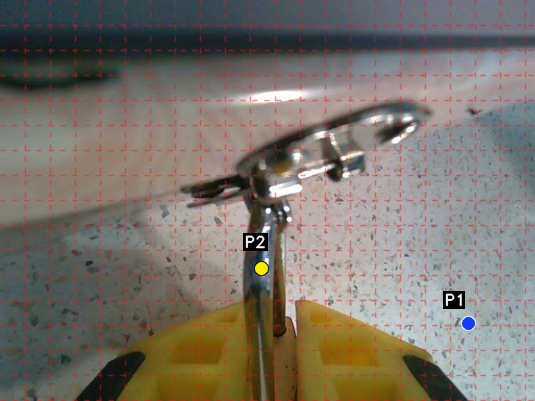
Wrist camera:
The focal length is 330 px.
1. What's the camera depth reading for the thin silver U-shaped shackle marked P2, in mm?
62 mm
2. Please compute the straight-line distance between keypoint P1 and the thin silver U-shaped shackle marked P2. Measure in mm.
146 mm
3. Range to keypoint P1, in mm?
158 mm
